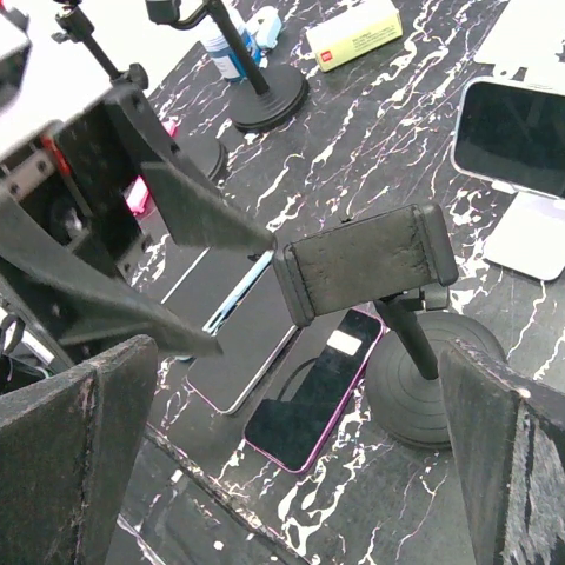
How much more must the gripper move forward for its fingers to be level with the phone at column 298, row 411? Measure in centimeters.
~11.5 centimeters
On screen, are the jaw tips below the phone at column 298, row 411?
No
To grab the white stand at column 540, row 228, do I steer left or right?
Right
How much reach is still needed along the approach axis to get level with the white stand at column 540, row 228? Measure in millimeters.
~229 millimeters
